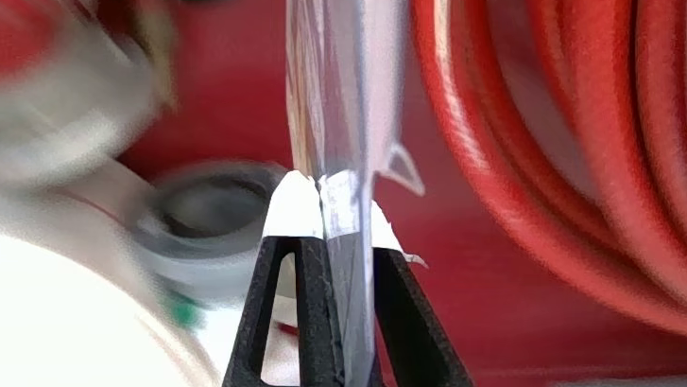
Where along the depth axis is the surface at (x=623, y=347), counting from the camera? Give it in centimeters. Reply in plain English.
From the look of it, the surface at (x=623, y=347) is 50.5 centimetres from the camera.
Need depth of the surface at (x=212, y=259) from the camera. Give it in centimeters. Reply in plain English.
The camera's distance to the surface at (x=212, y=259) comes out to 32.1 centimetres.
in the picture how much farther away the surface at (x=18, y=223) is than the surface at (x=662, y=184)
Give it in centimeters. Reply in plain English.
From the viewpoint, the surface at (x=18, y=223) is farther than the surface at (x=662, y=184) by approximately 7.1 centimetres.
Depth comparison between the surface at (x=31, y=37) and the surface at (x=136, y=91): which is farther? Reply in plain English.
Comparing the surface at (x=136, y=91) and the surface at (x=31, y=37), the more distant object is the surface at (x=136, y=91).
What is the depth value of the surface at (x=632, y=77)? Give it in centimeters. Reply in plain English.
From the viewpoint of this photo, the surface at (x=632, y=77) is 22.2 centimetres away.
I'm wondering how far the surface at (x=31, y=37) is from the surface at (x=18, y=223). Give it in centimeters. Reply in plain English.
The actual distance between the surface at (x=18, y=223) and the surface at (x=31, y=37) is close to 11.4 centimetres.
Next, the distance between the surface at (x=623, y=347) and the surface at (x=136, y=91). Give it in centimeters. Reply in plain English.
The actual distance between the surface at (x=623, y=347) and the surface at (x=136, y=91) is close to 42.3 centimetres.
